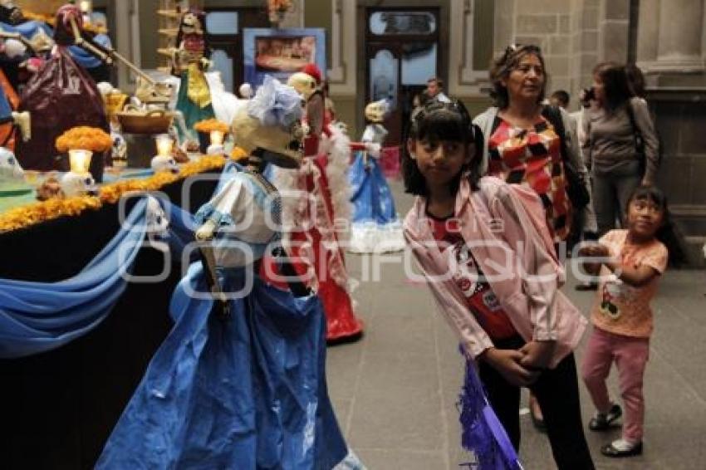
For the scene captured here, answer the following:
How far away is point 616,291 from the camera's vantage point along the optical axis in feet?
11.4

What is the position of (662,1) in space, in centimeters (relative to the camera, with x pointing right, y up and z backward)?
(289, 219, -761)

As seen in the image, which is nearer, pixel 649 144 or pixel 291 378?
pixel 291 378

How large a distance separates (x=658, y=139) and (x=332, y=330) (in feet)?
9.65

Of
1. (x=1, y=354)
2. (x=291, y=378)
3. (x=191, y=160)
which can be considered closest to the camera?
(x=1, y=354)

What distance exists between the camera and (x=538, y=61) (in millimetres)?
3082

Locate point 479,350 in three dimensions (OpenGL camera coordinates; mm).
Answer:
(368, -336, -2359)

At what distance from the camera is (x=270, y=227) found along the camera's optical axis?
9.67 feet

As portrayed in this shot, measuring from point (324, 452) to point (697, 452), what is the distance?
5.59ft

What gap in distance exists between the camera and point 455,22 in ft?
53.8

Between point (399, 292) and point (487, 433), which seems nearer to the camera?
point (487, 433)

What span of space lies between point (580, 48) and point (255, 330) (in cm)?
898

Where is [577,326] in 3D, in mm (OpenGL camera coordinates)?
(680, -278, -2461)

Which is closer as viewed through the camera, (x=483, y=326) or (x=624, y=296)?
(x=483, y=326)

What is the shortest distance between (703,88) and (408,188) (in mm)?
5613

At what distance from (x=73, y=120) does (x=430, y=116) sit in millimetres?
2372

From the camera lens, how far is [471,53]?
53.6 feet

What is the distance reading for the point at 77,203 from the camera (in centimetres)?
286

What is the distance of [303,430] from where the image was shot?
2.86 meters

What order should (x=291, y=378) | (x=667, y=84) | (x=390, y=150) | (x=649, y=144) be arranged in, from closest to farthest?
(x=291, y=378)
(x=649, y=144)
(x=667, y=84)
(x=390, y=150)

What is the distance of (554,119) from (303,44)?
434 inches

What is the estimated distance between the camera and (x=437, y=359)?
16.0ft

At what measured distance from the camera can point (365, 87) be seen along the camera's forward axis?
16750 millimetres
